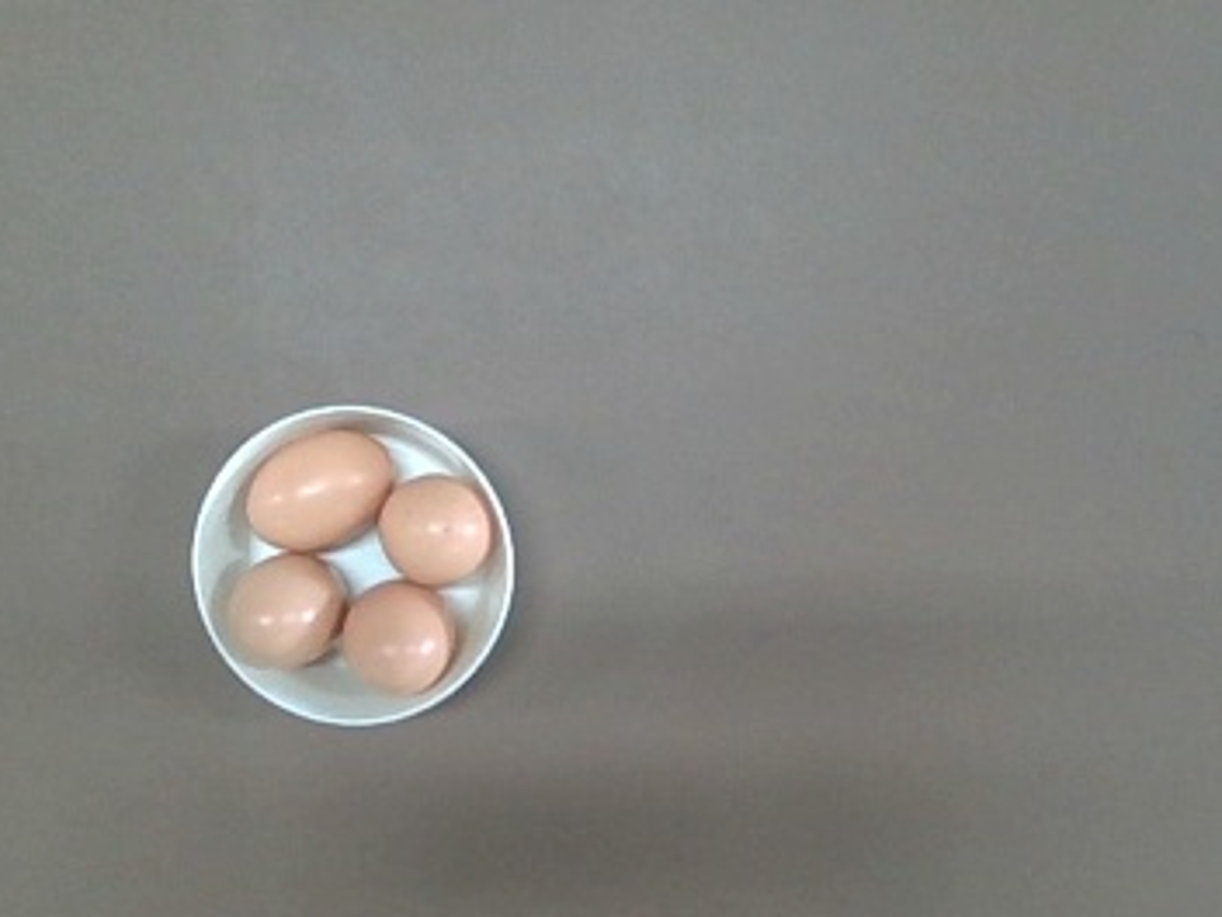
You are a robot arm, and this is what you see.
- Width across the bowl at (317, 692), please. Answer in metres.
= 0.121
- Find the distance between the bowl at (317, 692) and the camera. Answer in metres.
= 0.512
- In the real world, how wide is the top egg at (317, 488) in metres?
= 0.045
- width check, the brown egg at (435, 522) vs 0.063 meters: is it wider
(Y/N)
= N
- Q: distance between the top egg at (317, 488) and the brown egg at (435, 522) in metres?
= 0.048
